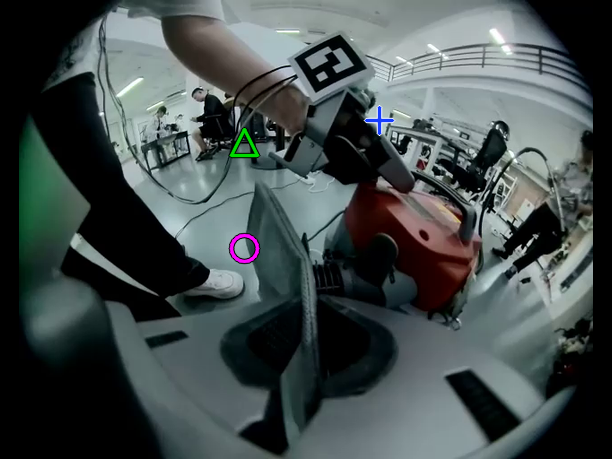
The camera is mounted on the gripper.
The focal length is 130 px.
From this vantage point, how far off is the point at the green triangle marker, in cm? 267.7
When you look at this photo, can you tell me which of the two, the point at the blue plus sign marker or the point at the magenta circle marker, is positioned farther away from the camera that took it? point at the blue plus sign marker
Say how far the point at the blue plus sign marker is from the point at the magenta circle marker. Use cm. 804.0
